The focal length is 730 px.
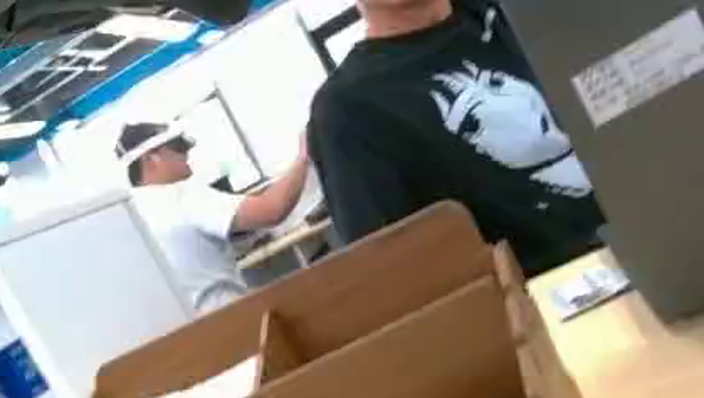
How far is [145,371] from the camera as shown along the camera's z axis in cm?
32.1

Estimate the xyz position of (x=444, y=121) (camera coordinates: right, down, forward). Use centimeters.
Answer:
(10.3, -8.6, 82.8)

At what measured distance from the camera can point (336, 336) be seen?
322 millimetres

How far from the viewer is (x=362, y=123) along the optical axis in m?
0.82

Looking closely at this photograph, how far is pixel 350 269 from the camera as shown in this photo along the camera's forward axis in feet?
1.03

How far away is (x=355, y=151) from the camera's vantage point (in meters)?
0.82

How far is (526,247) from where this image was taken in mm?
851

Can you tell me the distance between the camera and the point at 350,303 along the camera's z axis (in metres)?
0.32

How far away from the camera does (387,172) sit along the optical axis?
82.0 centimetres

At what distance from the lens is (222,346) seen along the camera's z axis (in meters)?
0.32
